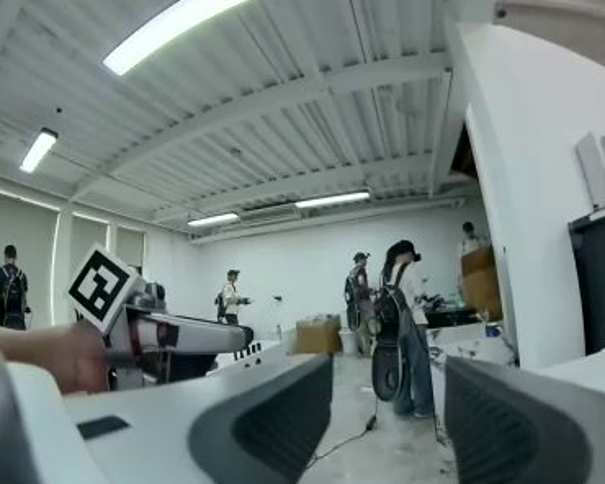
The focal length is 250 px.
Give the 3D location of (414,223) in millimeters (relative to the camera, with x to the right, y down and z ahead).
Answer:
(1949, -334, 4016)

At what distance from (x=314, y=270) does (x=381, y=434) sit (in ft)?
10.434

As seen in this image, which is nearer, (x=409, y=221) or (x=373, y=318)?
(x=373, y=318)

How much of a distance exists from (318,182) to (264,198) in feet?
4.096

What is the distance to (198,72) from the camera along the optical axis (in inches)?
75.70

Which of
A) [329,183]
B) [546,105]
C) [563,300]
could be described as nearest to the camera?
[563,300]

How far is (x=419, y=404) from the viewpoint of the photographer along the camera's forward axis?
67.43 inches

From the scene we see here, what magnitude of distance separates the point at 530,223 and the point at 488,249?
112.4 cm

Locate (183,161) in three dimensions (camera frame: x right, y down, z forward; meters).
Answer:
(-1.633, -1.048, 3.309)

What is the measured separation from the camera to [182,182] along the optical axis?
3917 mm

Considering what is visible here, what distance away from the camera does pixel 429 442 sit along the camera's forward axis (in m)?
1.298

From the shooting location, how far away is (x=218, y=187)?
13.664 ft

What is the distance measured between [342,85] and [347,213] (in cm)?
273.3

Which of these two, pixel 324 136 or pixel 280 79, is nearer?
pixel 280 79

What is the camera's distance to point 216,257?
547.3 centimetres

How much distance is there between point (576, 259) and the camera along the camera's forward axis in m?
0.637

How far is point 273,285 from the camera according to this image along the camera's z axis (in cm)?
486.6

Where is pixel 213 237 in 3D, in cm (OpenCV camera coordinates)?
(-186.4, -7.9, 533.4)

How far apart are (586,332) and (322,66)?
2.547m

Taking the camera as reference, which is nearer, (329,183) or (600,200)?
(600,200)

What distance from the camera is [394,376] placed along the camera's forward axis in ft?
5.723

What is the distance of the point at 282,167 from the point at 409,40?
243.9 cm

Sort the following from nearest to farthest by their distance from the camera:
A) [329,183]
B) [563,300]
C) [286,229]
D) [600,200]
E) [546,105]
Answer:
[563,300] < [600,200] < [546,105] < [329,183] < [286,229]
